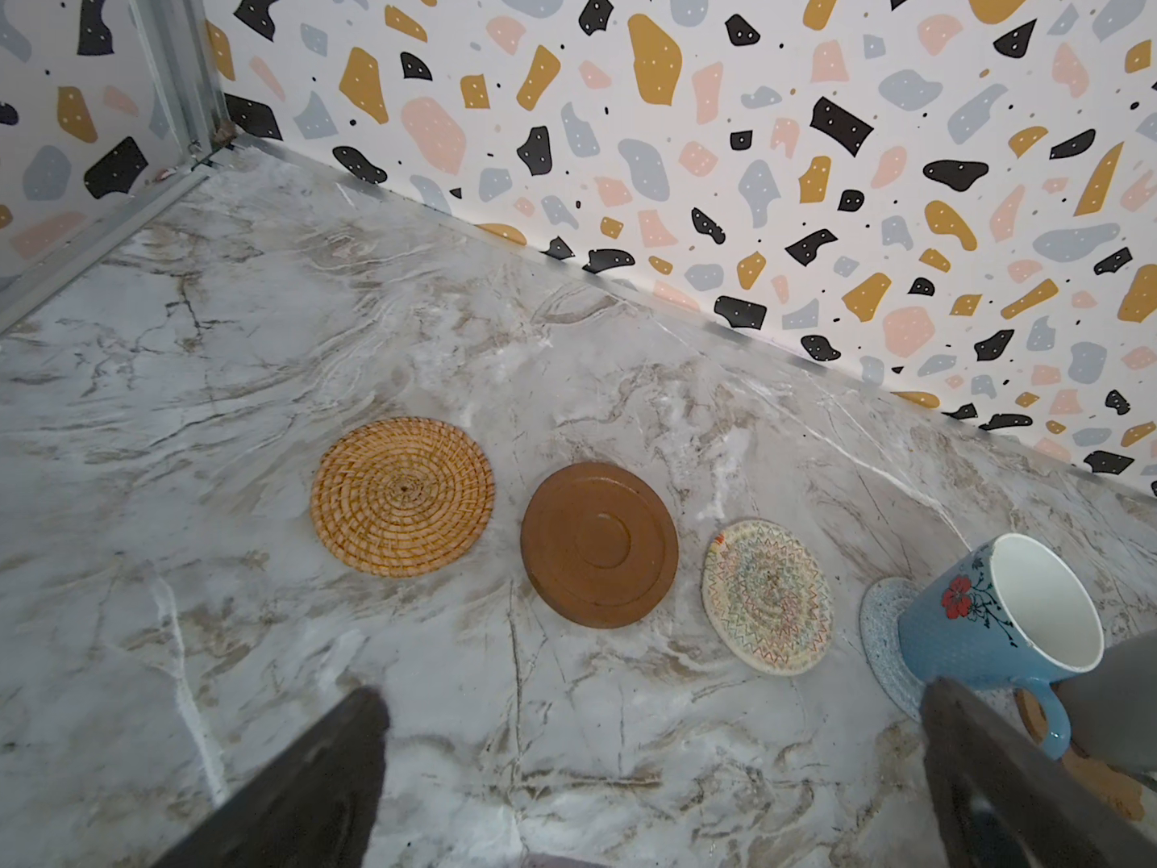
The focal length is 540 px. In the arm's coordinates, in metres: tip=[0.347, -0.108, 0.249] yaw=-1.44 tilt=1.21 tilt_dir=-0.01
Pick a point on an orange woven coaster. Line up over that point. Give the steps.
Orange woven coaster: at (401, 495)
Where the gripper would land: (473, 851)
Offset right in the image ≈ -0.079 m
Offset up in the image ≈ 0.168 m
Image right, in the arm's axes = (cos(yaw), sin(yaw)) = (cos(-1.44), sin(-1.44)) = (0.130, -0.991)
Image up, in the arm's axes = (-sin(yaw), cos(yaw)) = (0.991, 0.130)
Move = offset right · image right + offset up · image up = -0.079 · (0.130, -0.991) + 0.168 · (0.991, 0.130) = (0.156, 0.100) m
New position = tip + move = (0.347, -0.108) + (0.156, 0.100) = (0.503, -0.008) m
Distance to move = √(0.156² + 0.100²) = 0.185 m
Lined up before moving (within 0.02 m)? 0.185 ≥ 0.02, so no
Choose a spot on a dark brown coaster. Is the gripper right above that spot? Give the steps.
Dark brown coaster: at (598, 544)
Where the gripper would land: (473, 851)
Offset right in the image ≈ 0.052 m
Offset up in the image ≈ 0.157 m
Image right, in the arm's axes = (cos(yaw), sin(yaw)) = (cos(-1.44), sin(-1.44)) = (0.130, -0.991)
Image up, in the arm's axes = (-sin(yaw), cos(yaw)) = (0.991, 0.130)
Move = offset right · image right + offset up · image up = 0.052 · (0.130, -0.991) + 0.157 · (0.991, 0.130) = (0.162, -0.031) m
New position = tip + move = (0.347, -0.108) + (0.162, -0.031) = (0.509, -0.139) m
Distance to move = √(0.162² + (-0.031)²) = 0.165 m
Lined up (within 0.02 m)? 0.165 ≥ 0.02, so no
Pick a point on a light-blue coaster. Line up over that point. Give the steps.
Light-blue coaster: at (879, 636)
Where the gripper would land: (473, 851)
Offset right in the image ≈ 0.272 m
Offset up in the image ≈ 0.123 m
Image right, in the arm's axes = (cos(yaw), sin(yaw)) = (cos(-1.44), sin(-1.44)) = (0.130, -0.991)
Image up, in the arm's axes = (-sin(yaw), cos(yaw)) = (0.991, 0.130)
Move = offset right · image right + offset up · image up = 0.272 · (0.130, -0.991) + 0.123 · (0.991, 0.130) = (0.157, -0.254) m
New position = tip + move = (0.347, -0.108) + (0.157, -0.254) = (0.504, -0.362) m
Distance to move = √(0.157² + (-0.254)²) = 0.299 m
Lined up before moving (within 0.02 m)? 0.299 ≥ 0.02, so no
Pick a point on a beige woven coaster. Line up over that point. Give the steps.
Beige woven coaster: at (766, 596)
Where the gripper would land: (473, 851)
Offset right in the image ≈ 0.179 m
Offset up in the image ≈ 0.139 m
Image right, in the arm's axes = (cos(yaw), sin(yaw)) = (cos(-1.44), sin(-1.44)) = (0.130, -0.991)
Image up, in the arm's axes = (-sin(yaw), cos(yaw)) = (0.991, 0.130)
Move = offset right · image right + offset up · image up = 0.179 · (0.130, -0.991) + 0.139 · (0.991, 0.130) = (0.161, -0.159) m
New position = tip + move = (0.347, -0.108) + (0.161, -0.159) = (0.508, -0.267) m
Distance to move = √(0.161² + (-0.159)²) = 0.226 m
Lined up before moving (within 0.02 m)? 0.226 ≥ 0.02, so no
